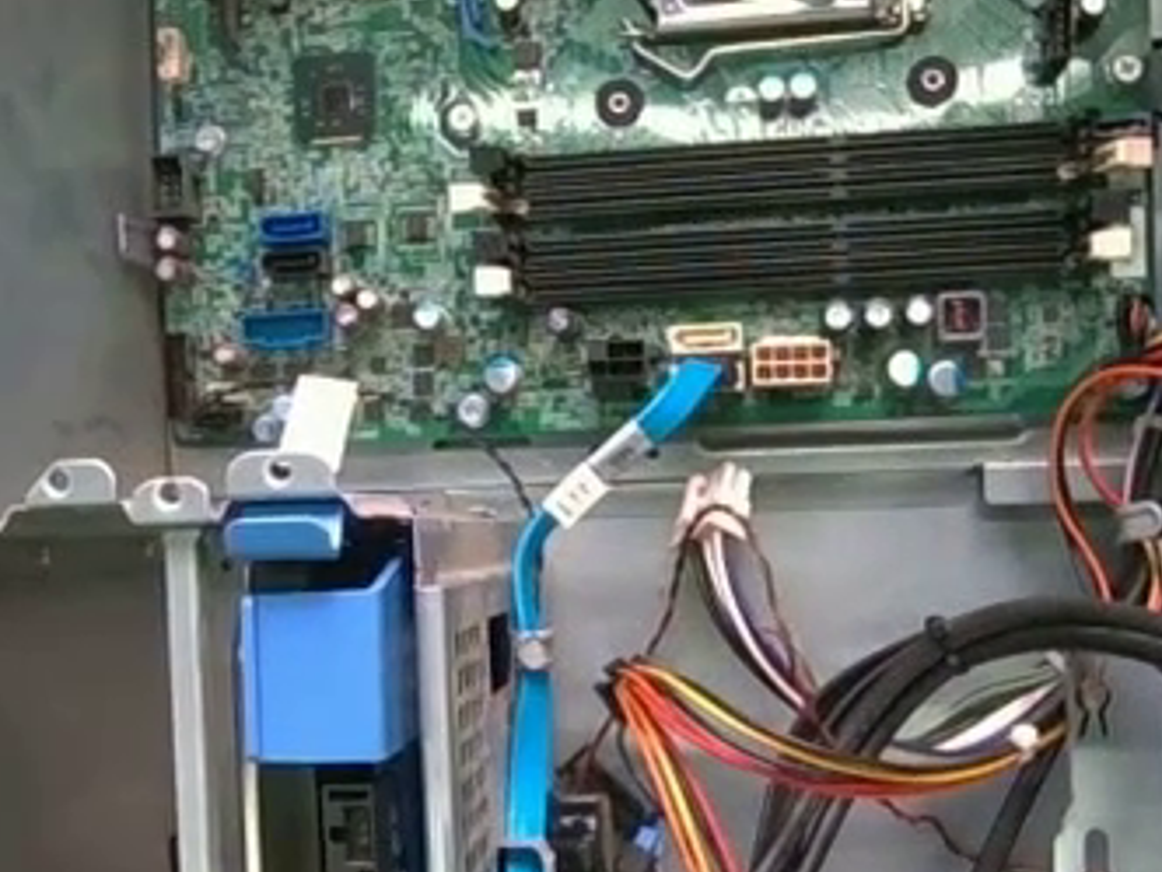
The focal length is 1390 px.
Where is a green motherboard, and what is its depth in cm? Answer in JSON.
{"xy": [600, 50], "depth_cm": 34.5}
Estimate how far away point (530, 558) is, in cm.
30.3
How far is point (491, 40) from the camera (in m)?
0.346
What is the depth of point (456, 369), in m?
0.353
